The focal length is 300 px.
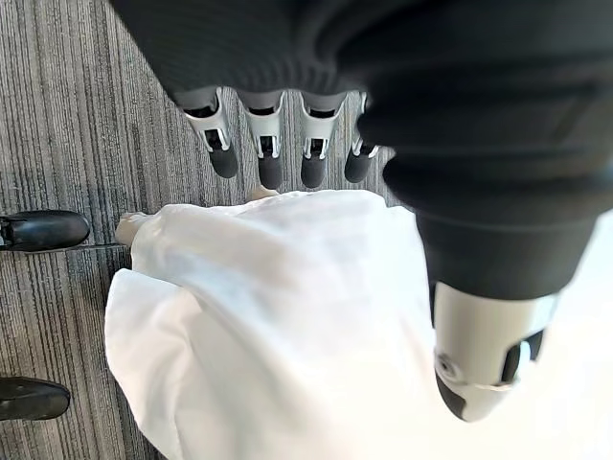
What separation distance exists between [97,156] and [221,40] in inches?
24.98

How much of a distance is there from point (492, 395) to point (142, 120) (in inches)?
27.12

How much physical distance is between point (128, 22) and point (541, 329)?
0.352 ft

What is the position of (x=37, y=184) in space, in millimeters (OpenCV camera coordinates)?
(-476, -109, 516)

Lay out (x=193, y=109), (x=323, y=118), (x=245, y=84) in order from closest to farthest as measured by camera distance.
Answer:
1. (x=245, y=84)
2. (x=193, y=109)
3. (x=323, y=118)

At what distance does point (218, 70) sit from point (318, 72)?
24 mm

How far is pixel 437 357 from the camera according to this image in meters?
0.08

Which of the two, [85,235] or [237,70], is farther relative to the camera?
[85,235]

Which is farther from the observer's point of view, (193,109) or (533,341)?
(193,109)

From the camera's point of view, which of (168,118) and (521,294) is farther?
(168,118)

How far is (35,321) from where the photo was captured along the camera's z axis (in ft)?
1.71

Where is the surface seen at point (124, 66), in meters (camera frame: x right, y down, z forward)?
(-0.352, -0.338, 0.560)

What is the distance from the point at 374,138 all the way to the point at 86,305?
0.67 metres

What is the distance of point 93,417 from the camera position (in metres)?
0.57

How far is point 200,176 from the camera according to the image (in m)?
0.64

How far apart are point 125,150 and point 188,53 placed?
62.0cm

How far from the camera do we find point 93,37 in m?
0.54

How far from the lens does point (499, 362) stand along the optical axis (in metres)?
0.07

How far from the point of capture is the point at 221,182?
0.66 meters

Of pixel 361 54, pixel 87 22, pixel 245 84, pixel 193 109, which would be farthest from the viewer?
pixel 87 22

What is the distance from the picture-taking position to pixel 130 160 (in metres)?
0.58

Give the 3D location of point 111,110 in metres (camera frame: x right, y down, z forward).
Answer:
(-0.374, -0.254, 0.557)

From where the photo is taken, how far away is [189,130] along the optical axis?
0.62 metres
